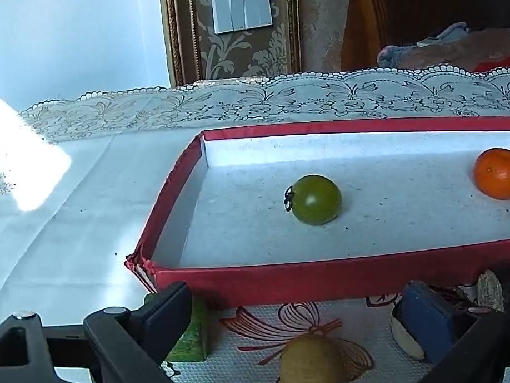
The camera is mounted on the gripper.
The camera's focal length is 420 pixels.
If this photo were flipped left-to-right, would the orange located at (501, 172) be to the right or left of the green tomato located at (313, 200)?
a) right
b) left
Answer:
b
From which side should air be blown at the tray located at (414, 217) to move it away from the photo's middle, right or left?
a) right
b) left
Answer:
b
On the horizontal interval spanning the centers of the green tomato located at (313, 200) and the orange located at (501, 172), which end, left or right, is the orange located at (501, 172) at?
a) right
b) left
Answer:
a
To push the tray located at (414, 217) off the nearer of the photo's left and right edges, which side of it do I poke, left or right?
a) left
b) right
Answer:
a
